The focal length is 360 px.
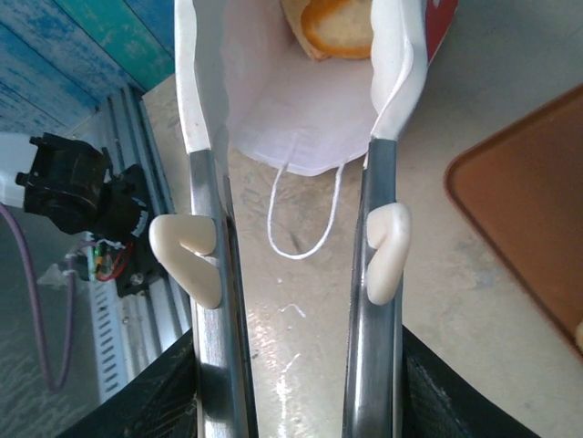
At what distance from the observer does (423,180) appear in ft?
1.155

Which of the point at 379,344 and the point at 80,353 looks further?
the point at 80,353

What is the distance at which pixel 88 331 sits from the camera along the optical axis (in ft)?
1.443

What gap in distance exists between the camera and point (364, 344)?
0.075 metres

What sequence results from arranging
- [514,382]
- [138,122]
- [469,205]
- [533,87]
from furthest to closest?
[138,122] → [533,87] → [469,205] → [514,382]

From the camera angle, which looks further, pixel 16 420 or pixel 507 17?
pixel 16 420

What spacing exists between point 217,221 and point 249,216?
0.334 metres

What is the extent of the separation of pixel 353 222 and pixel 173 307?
225 millimetres

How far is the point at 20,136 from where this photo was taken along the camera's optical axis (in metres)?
0.355

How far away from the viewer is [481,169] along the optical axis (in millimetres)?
331

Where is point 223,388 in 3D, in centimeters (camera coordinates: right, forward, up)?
(-1.4, 7.5, -3.6)

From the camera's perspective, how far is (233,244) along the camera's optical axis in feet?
0.288

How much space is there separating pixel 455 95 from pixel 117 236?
426 millimetres

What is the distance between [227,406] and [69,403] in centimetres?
44.6

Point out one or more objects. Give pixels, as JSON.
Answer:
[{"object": "orange-brown roll", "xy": [335, 26]}]

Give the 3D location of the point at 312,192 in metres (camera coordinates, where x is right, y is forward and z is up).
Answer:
(0.024, 0.397, 0.028)

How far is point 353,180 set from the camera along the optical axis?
1.257ft

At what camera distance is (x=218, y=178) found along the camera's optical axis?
90 mm
